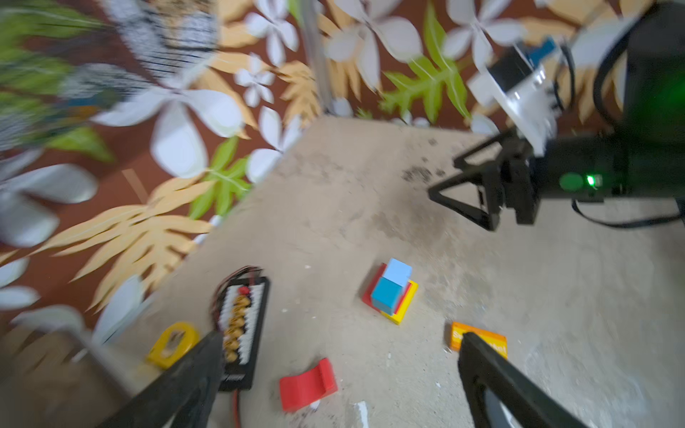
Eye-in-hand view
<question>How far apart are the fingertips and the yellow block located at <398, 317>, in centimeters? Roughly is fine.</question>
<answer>I estimate 25 cm.</answer>
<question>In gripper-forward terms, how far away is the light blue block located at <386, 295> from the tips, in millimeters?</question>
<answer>Approximately 165 mm.</answer>
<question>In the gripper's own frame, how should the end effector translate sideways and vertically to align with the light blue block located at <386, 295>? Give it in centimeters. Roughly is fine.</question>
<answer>You'd move 6 cm to the right and 14 cm down.</answer>
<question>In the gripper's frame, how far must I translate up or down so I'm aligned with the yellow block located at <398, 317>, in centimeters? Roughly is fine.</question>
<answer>The TCP, moving up or down in the gripper frame to center on the yellow block located at <398, 317>, needs to go 17 cm down.</answer>
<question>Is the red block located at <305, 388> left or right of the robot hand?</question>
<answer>Confirmed: left.</answer>
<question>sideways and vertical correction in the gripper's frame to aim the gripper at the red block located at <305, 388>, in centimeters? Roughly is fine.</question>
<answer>In gripper coordinates, pointing the fingers straight at the red block located at <305, 388> calls for a shift of 4 cm to the left and 22 cm down.</answer>
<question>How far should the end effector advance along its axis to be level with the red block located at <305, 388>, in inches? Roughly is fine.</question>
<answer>4 in ahead.</answer>
